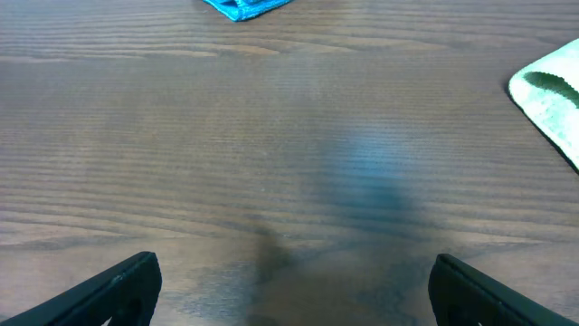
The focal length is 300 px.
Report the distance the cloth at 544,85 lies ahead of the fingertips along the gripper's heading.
16.0 cm.
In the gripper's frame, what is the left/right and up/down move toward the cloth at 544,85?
Right by 19.7 cm, up by 2.7 cm.
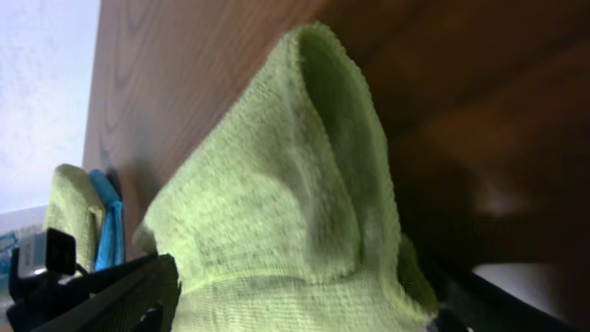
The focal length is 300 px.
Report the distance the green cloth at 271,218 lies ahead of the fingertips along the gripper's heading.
3.1 cm.
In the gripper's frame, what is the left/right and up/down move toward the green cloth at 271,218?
Left by 0.9 cm, up by 0.0 cm.
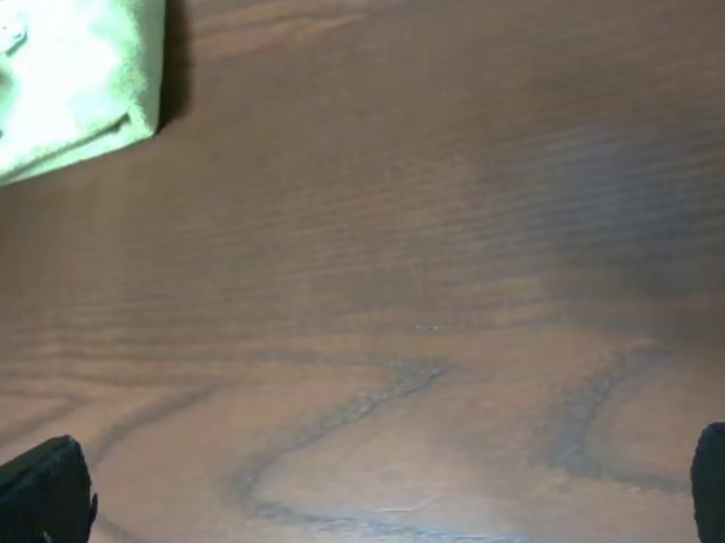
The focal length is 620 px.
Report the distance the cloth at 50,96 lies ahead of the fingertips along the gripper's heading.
27.4 cm.
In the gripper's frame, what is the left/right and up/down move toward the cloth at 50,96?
Left by 18.2 cm, up by 0.6 cm.
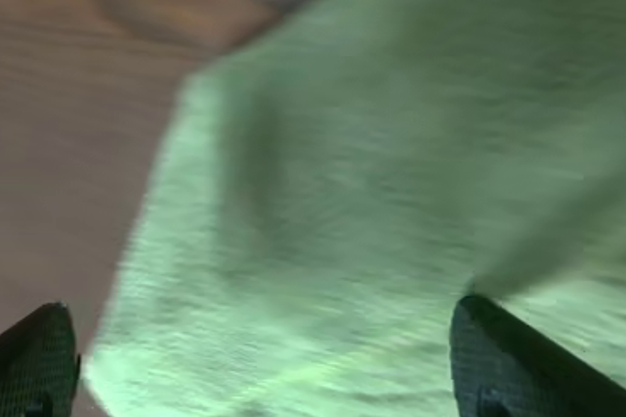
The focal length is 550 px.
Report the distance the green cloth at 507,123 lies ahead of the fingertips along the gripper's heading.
2.6 cm.
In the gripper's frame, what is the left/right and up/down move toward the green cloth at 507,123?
Right by 4.9 cm, up by 3.0 cm.
